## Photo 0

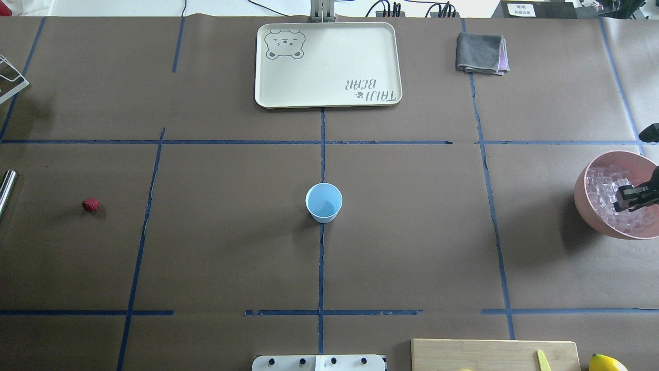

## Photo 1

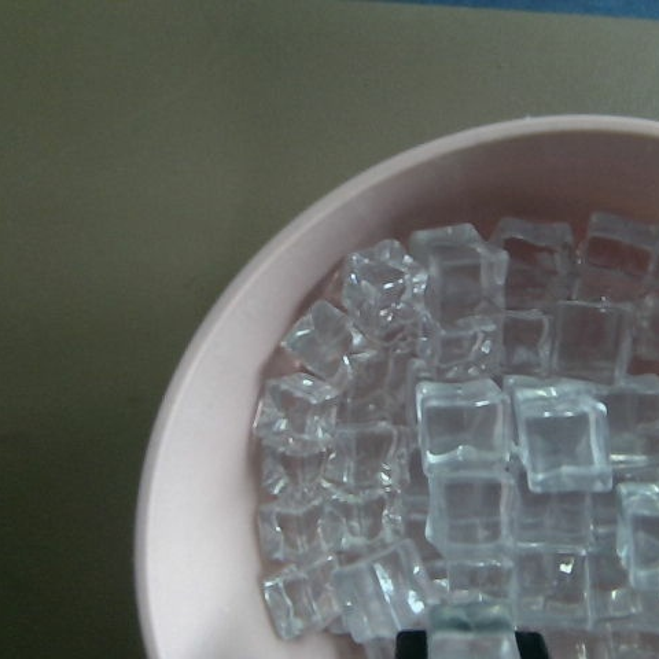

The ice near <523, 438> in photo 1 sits 17.7 cm from the camera.
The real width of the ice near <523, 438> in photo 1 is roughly 2.5 cm.
